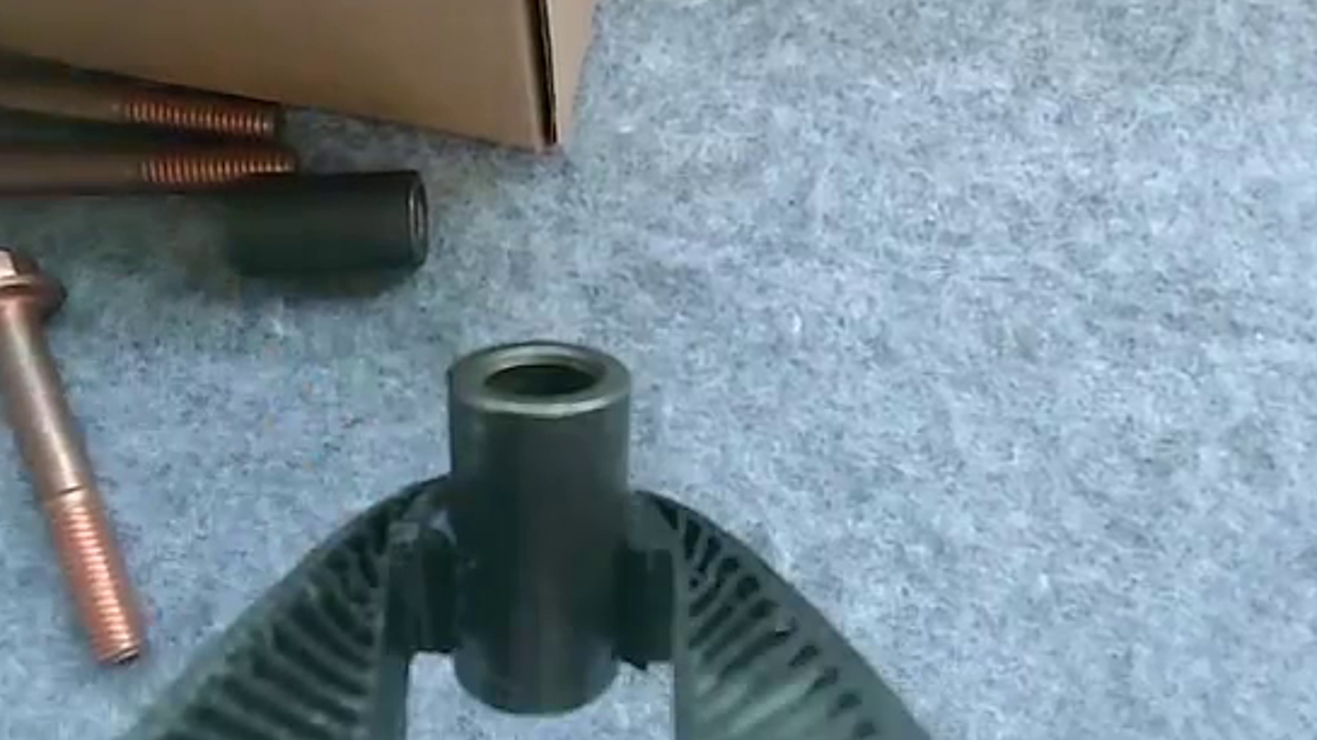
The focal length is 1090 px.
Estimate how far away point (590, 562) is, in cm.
11.4
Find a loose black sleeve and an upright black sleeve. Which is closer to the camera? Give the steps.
Loose black sleeve: at (325, 226), depth ≈ 19.5 cm
Upright black sleeve: at (537, 516), depth ≈ 11.1 cm
Compare the depths: 11.1 < 19.5
Closer: upright black sleeve
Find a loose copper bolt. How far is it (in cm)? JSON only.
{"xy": [49, 421], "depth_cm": 19.2}
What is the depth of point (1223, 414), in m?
0.202
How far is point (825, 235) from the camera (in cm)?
21.4
